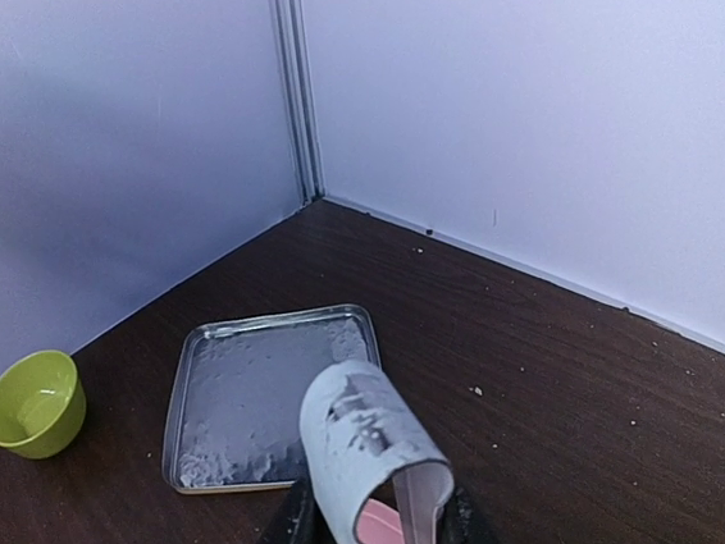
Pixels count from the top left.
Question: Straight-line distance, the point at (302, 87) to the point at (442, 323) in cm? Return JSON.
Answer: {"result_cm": 39.8}

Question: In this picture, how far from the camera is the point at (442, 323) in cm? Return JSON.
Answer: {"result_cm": 41.9}

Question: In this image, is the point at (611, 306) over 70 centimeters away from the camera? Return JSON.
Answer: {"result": false}

